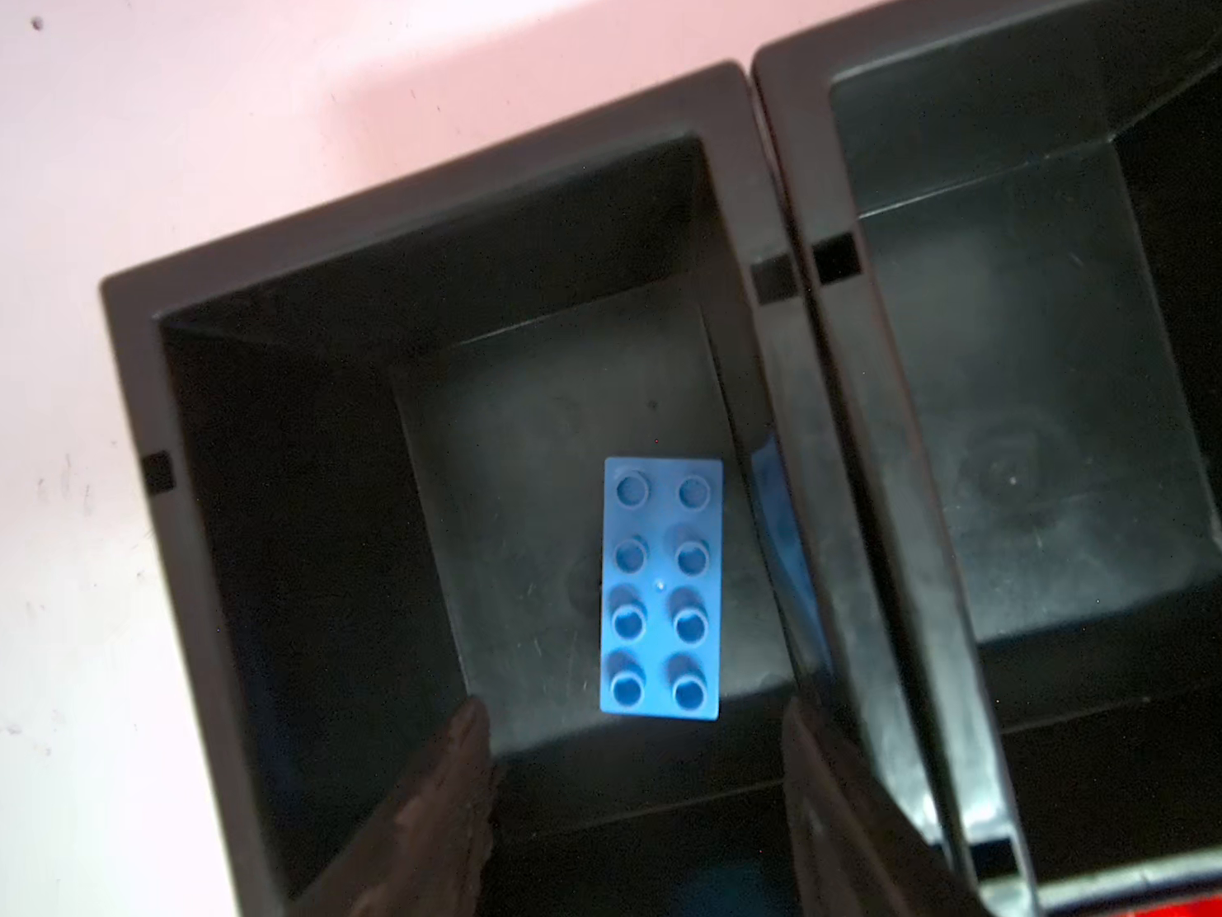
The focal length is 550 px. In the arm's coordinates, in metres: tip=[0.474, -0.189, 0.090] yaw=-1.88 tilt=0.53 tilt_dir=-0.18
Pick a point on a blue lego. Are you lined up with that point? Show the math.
Blue lego: at (660, 587)
Where the gripper would land: (649, 631)
Offset right in the image ≈ 0.003 m
Offset up in the image ≈ 0.011 m
Image right, in the arm's axes = (cos(yaw), sin(yaw)) = (cos(-1.88), sin(-1.88)) = (-0.304, -0.953)
Image up, in the arm's axes = (-sin(yaw), cos(yaw)) = (0.953, -0.304)
Move = offset right × image right + offset up × image up = 0.003 × (-0.304, -0.953) + 0.011 × (0.953, -0.304) = (0.010, -0.006) m
Target = tip + move = (0.474, -0.189) + (0.010, -0.006) = (0.484, -0.195) m
Length of the move = √(0.010² + (-0.006)²) = 0.012 m
Lined up (within 0.02 m)? 0.012 < 0.02, so yes
